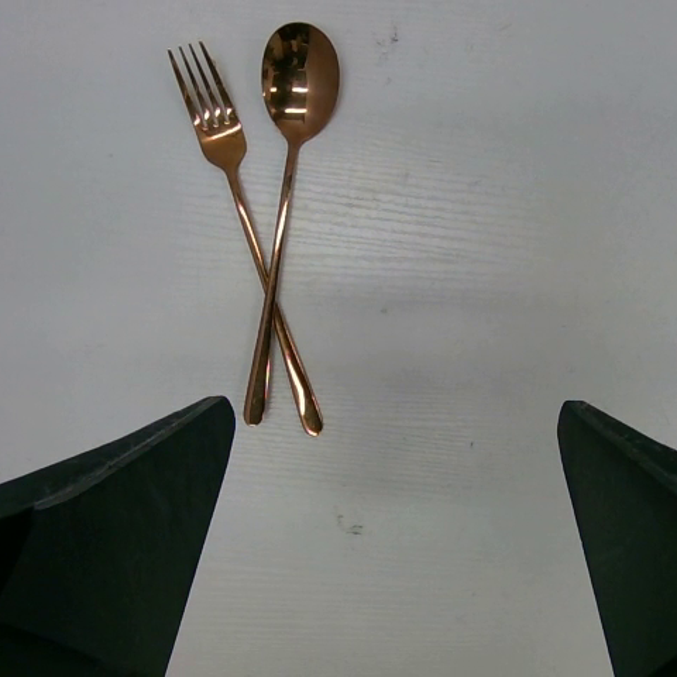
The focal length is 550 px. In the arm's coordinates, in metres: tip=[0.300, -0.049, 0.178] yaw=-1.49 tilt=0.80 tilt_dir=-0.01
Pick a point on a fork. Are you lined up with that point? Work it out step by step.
Fork: pixel (216, 123)
Going straight down, the gripper lands at: (381, 351)
Gap right in the image ≈ -0.086 m
Gap up in the image ≈ 0.121 m
Image right, in the arm's axes = (cos(yaw), sin(yaw)) = (cos(-1.49), sin(-1.49)) = (0.081, -0.997)
Image up, in the arm's axes = (-sin(yaw), cos(yaw)) = (0.997, 0.081)
Move = gap right × image right + gap up × image up = -0.086 × (0.081, -0.997) + 0.121 × (0.997, 0.081) = (0.114, 0.096) m
Goal = tip + move = (0.300, -0.049) + (0.114, 0.096) = (0.414, 0.047) m
Distance to move = √(0.114² + 0.096²) = 0.149 m
Lined up (within 0.02 m)? 0.149 ≥ 0.02, so no
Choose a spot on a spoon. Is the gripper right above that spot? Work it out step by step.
Spoon: pixel (301, 69)
Going straight down, the gripper lands at: (381, 351)
Gap right in the image ≈ -0.039 m
Gap up in the image ≈ 0.142 m
Image right, in the arm's axes = (cos(yaw), sin(yaw)) = (cos(-1.49), sin(-1.49)) = (0.081, -0.997)
Image up, in the arm's axes = (-sin(yaw), cos(yaw)) = (0.997, 0.081)
Move = gap right × image right + gap up × image up = -0.039 × (0.081, -0.997) + 0.142 × (0.997, 0.081) = (0.138, 0.050) m
Goal = tip + move = (0.300, -0.049) + (0.138, 0.050) = (0.438, 0.001) m
Distance to move = √(0.138² + 0.050²) = 0.147 m
Lined up (within 0.02 m)? 0.147 ≥ 0.02, so no
